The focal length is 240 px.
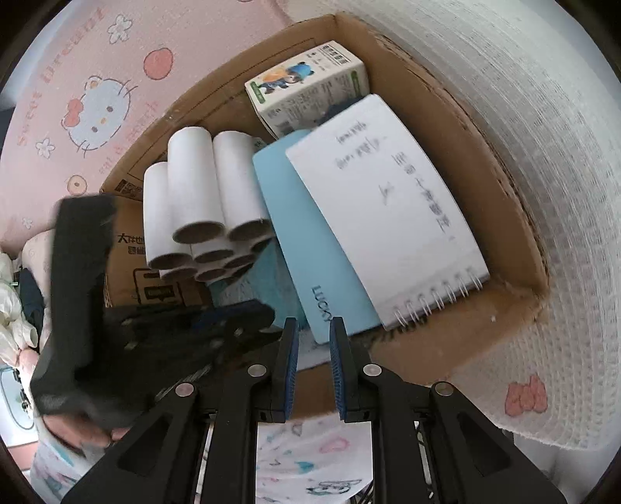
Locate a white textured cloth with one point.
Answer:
(543, 194)

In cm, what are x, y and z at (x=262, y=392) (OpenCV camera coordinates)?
(-1.6, 4.2, 6.9)

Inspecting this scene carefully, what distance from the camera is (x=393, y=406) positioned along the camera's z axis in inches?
2.24

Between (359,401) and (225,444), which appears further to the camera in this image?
(359,401)

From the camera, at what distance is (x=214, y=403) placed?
0.207 ft

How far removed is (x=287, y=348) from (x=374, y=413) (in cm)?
4.3

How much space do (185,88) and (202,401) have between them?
474 millimetres

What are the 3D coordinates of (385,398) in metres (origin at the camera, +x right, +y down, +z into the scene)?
(0.023, 0.041, 0.061)

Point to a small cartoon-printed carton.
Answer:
(307, 85)

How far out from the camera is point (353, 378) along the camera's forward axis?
0.075 m

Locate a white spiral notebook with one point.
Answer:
(380, 202)

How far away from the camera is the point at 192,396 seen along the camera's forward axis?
0.061 metres

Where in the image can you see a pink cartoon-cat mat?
(97, 105)

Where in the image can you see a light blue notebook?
(303, 240)

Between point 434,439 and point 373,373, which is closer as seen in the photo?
point 434,439

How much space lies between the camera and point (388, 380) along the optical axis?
0.228 ft

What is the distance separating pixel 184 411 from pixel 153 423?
12mm

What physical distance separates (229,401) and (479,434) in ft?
0.253

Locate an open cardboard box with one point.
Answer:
(485, 163)

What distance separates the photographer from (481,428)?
44 mm

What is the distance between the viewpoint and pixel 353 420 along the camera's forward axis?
0.214 ft

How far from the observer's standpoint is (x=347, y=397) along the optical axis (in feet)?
0.224

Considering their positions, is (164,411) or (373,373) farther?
(373,373)
